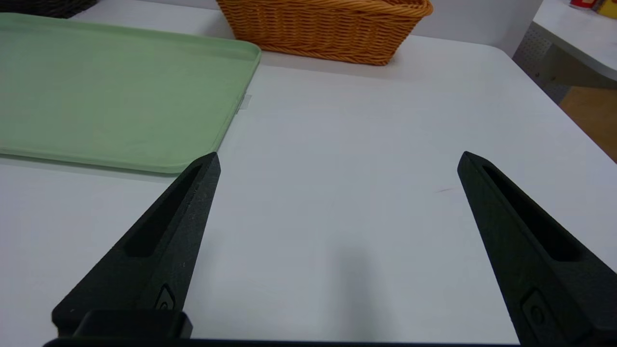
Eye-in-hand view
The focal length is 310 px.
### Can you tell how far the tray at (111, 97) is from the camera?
approximately 325 mm

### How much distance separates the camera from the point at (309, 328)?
approximately 179 mm

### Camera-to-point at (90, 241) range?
approximately 204 mm

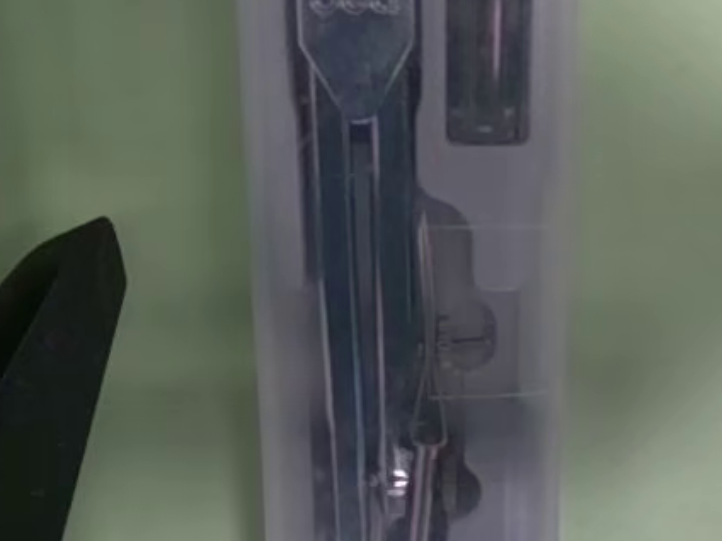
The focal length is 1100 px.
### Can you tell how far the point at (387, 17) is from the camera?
approximately 124 mm

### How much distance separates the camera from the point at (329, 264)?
approximately 134 mm

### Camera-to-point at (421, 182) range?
approximately 131 mm

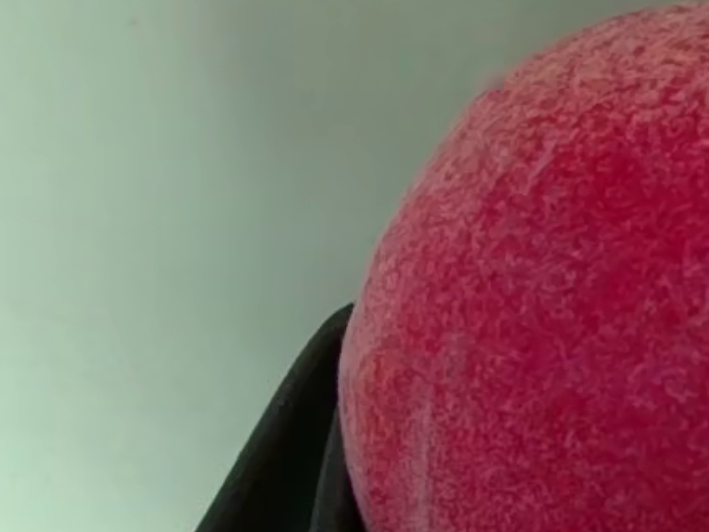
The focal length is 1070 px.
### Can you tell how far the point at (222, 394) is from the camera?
approximately 169 mm

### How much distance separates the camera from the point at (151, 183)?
approximately 156 mm

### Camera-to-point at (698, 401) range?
approximately 71 mm

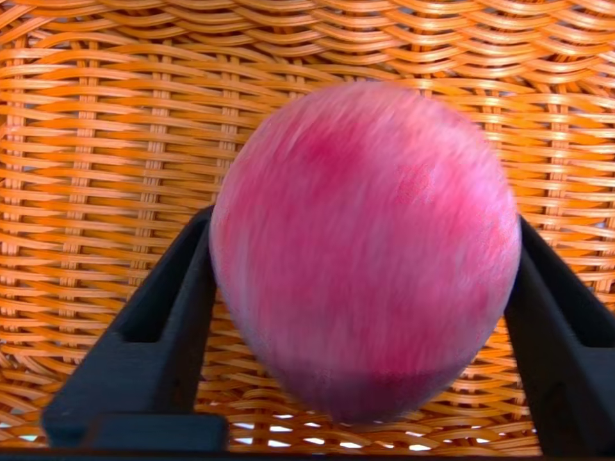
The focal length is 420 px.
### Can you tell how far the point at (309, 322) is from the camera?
approximately 78 mm

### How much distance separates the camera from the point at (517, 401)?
approximately 154 mm

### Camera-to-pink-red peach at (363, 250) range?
approximately 75 mm

